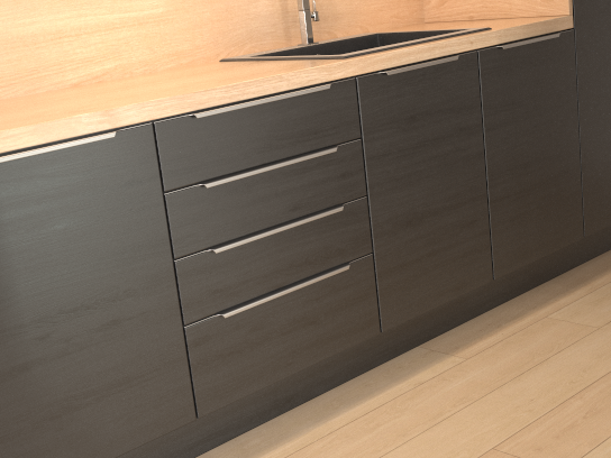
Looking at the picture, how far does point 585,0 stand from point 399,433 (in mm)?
1612

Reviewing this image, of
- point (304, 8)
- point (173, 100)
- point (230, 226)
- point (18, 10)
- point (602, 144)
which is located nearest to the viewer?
point (173, 100)

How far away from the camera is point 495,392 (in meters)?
2.51

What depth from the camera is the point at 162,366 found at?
219cm

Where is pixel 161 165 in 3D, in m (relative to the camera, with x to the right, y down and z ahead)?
(-0.31, -0.14, 2.13)

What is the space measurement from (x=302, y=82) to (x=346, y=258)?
473 mm

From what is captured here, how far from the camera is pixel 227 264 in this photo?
7.50 feet

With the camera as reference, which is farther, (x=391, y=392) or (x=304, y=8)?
(x=304, y=8)

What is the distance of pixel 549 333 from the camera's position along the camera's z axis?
2.84 meters

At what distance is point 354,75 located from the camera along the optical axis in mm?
2504

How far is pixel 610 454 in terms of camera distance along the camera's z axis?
215 cm

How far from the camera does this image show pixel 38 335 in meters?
1.98

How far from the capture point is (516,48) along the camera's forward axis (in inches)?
116

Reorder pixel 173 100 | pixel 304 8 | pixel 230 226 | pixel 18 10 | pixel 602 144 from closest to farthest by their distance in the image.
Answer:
pixel 173 100 → pixel 230 226 → pixel 18 10 → pixel 304 8 → pixel 602 144

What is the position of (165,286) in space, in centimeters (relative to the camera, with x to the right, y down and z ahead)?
(-31, 13, 217)

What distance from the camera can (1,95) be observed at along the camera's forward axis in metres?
2.49

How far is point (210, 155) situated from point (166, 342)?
0.43 m

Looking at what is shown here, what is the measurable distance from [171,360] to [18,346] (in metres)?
0.37

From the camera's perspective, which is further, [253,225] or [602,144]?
[602,144]

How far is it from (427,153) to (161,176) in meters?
0.88

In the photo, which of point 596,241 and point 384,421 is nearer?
point 384,421

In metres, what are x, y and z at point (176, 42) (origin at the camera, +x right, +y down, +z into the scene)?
(-0.37, -0.53, 2.83)

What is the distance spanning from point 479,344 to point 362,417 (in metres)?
0.53
